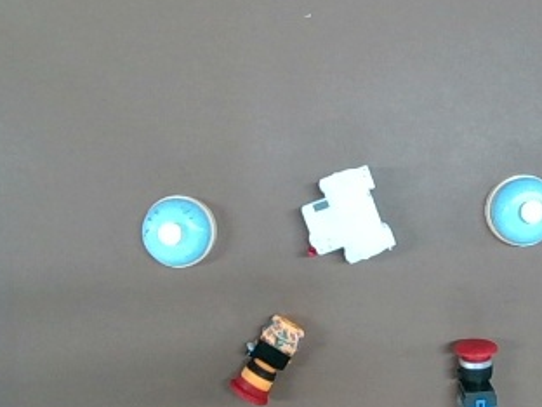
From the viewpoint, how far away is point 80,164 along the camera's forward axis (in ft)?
2.075

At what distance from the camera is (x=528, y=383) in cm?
59.2

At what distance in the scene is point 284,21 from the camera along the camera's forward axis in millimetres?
610

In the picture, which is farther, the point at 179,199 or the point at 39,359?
the point at 39,359

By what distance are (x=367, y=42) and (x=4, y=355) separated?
0.437 meters

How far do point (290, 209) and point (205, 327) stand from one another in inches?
5.26

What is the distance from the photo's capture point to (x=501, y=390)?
0.595 meters

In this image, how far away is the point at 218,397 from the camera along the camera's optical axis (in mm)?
623

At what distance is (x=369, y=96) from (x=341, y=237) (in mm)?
131

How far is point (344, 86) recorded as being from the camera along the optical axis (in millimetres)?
606

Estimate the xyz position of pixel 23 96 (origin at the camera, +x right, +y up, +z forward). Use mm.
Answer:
(-219, 94, 637)

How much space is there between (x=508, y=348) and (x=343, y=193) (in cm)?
21.2

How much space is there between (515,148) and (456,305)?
0.152m

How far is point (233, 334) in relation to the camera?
621mm

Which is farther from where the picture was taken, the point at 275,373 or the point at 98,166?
the point at 98,166

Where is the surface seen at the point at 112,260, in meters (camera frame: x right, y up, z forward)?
(-0.142, -0.052, 0.631)

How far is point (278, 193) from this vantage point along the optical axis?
614 millimetres

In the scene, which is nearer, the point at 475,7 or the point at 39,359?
the point at 475,7

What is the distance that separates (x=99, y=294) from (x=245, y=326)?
0.136m

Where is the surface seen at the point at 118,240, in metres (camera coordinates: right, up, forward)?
(-0.136, -0.035, 0.630)

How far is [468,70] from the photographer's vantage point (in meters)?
0.593
